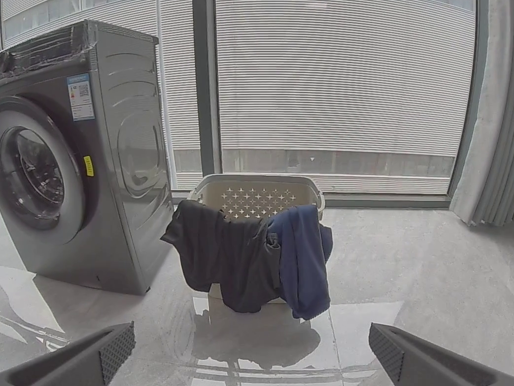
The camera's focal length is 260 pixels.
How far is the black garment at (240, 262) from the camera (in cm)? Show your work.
Real span ≈ 27.2 cm
Endpoints: (174, 246), (278, 271)
Span in the image = √((278 − 174)² + (271 − 246)²) = 107 px
Depth = focal length × real span / span in the image = 260 × 27.2 / 107 = 66.1 cm
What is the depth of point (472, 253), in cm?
92.9
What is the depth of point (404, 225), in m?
1.17
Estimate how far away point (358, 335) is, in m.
0.66
